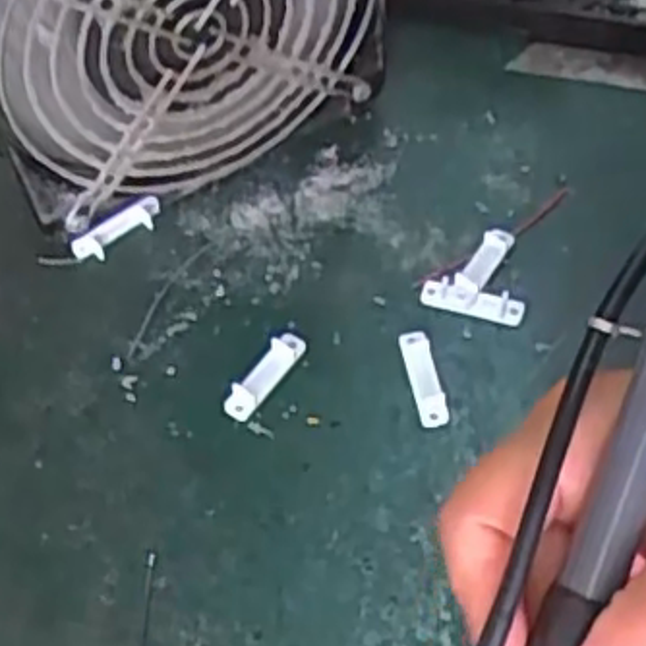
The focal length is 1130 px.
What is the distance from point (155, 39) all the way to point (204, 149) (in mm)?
62

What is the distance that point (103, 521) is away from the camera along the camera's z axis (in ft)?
1.21

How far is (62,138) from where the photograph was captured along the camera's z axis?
1.272 feet

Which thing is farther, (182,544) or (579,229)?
(579,229)

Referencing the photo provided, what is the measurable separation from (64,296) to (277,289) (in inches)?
3.14

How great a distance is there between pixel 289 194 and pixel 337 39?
0.203 ft

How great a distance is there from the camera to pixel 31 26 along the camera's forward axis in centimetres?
34.5

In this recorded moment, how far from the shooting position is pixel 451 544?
0.25 m

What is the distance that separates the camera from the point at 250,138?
43.7 centimetres

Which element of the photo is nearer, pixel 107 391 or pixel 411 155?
pixel 107 391

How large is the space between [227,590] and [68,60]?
0.577 ft

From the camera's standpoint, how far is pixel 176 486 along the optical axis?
37.5 cm

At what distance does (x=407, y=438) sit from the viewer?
1.247ft

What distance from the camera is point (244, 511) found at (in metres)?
0.37

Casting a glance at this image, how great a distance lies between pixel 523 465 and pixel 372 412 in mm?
141

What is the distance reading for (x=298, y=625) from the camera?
13.69 inches

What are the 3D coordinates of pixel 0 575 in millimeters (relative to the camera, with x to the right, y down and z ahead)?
(-103, 81, 362)

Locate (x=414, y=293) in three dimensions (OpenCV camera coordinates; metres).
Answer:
(0.034, -0.011, 0.414)

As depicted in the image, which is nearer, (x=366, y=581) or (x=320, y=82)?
(x=366, y=581)

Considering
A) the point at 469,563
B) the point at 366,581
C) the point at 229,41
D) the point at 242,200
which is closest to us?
the point at 469,563

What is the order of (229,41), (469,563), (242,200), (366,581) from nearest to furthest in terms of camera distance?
(469,563) → (366,581) → (229,41) → (242,200)

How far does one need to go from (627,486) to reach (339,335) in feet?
0.59

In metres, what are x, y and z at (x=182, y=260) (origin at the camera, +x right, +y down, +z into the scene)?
(-0.053, -0.024, 0.427)
